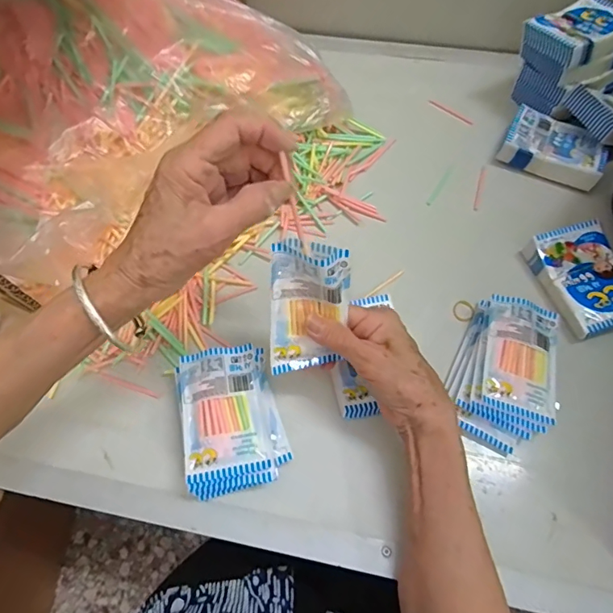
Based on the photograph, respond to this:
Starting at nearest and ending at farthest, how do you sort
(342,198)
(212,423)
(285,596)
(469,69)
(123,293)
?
(123,293)
(212,423)
(285,596)
(342,198)
(469,69)

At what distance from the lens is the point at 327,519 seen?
37.0 cm

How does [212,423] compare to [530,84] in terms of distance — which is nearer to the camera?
[212,423]

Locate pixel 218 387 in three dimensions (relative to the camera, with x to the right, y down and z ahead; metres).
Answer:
(-0.073, 0.067, 0.372)

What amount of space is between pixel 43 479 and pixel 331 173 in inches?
15.93

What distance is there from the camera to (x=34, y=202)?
1.358ft

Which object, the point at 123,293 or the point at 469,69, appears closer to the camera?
the point at 123,293

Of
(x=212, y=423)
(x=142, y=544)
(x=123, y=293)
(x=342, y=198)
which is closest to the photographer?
(x=123, y=293)

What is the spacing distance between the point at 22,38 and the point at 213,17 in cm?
19.3

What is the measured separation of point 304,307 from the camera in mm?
341

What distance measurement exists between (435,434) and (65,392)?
32.6 centimetres

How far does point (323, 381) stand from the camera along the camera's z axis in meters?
0.401

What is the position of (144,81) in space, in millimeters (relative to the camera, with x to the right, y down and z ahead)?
(-161, -224, 450)

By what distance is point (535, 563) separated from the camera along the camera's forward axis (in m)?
0.348

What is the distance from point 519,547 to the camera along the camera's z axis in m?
0.353

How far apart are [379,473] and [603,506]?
0.576 ft

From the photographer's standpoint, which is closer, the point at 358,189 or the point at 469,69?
the point at 358,189

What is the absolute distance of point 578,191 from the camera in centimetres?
49.3

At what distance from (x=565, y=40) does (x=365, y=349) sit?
0.401 metres

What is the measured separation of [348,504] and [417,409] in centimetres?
11.3

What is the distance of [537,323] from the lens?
403 mm

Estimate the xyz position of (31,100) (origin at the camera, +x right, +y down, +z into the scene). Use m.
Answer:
(-0.271, -0.203, 0.444)

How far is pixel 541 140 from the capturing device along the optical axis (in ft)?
1.648
